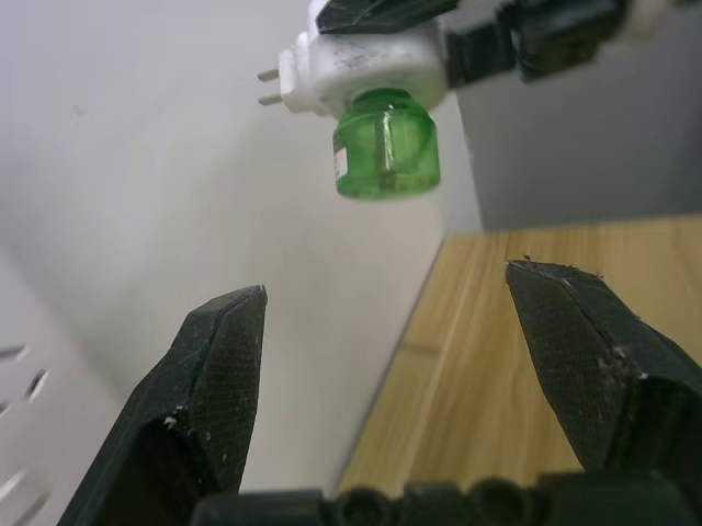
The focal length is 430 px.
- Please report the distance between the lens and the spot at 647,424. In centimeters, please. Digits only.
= 6.2
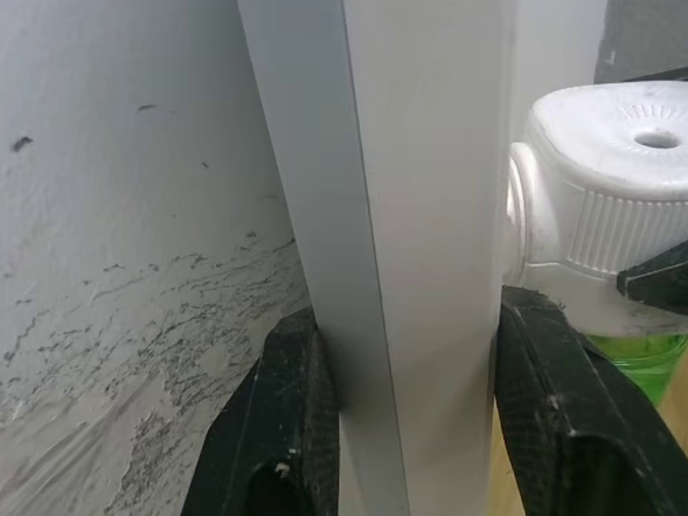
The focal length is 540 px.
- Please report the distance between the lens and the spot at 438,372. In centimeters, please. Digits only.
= 8.3
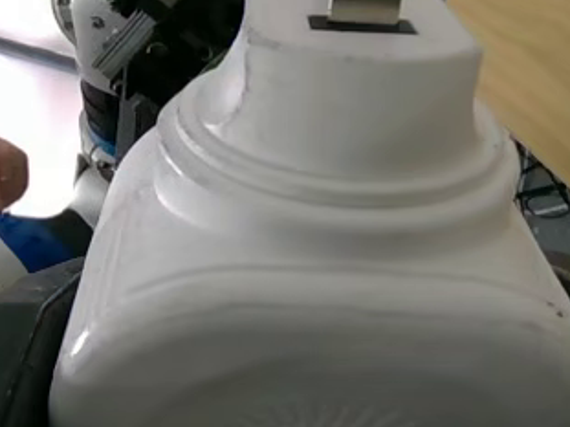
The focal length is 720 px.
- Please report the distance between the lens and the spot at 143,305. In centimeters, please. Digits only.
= 6.2
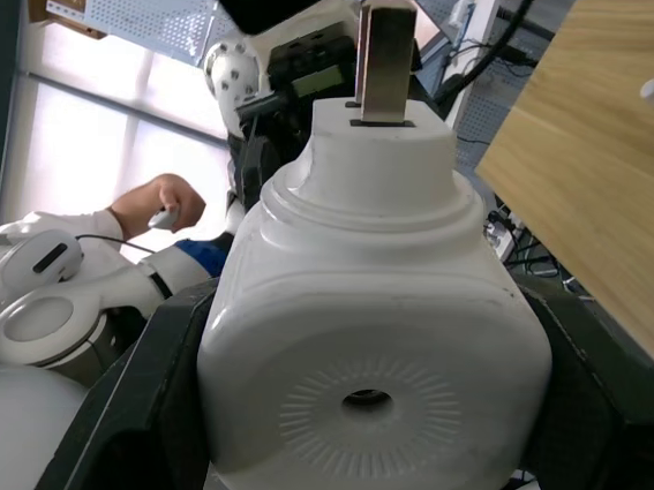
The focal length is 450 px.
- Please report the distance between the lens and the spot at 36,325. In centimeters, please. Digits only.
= 27.8
